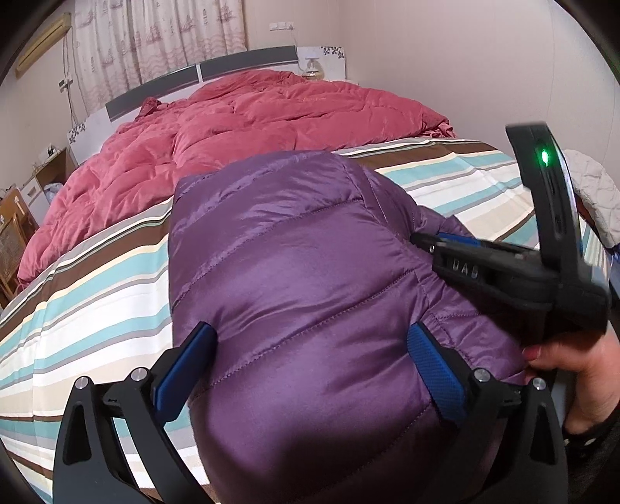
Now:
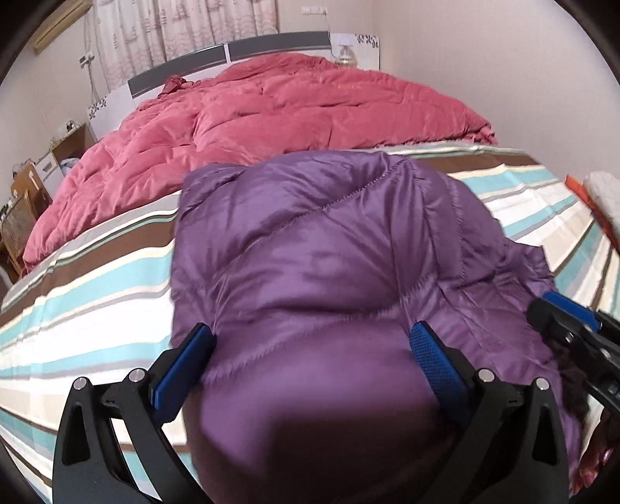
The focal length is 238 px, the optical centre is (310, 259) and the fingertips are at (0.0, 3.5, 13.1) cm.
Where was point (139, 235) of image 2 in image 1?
[133, 238]
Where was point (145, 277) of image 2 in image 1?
[142, 267]
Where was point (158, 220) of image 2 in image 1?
[149, 224]
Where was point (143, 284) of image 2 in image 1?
[140, 273]
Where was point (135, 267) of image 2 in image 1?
[132, 261]
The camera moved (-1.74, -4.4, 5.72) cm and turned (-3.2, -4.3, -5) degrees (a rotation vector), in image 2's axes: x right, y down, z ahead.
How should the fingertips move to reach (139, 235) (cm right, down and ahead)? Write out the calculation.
Match in image 1: (133, 238)
Lens distortion: too large to triangulate
Depth by eye: about 25.1 cm
Right of the camera: about -22.3 cm
Down from the camera: about -3.1 cm
Offset = (right, down, depth) - fingertips = (-22.3, -3.1, 25.1) - (0.0, 3.5, 13.1) = (-22.3, -6.6, 12.0) cm
Between the fingers? no
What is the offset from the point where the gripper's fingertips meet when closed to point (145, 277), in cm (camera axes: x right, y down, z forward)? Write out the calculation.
Match in image 1: (142, 267)
Lens distortion: too large to triangulate
Depth by eye: about 20.8 cm
Right of the camera: about -17.4 cm
Down from the camera: about 1.9 cm
Offset = (right, down, depth) - fingertips = (-17.4, 1.9, 20.8) - (0.0, 3.5, 13.1) = (-17.4, -1.6, 7.7) cm
Between the fingers? no
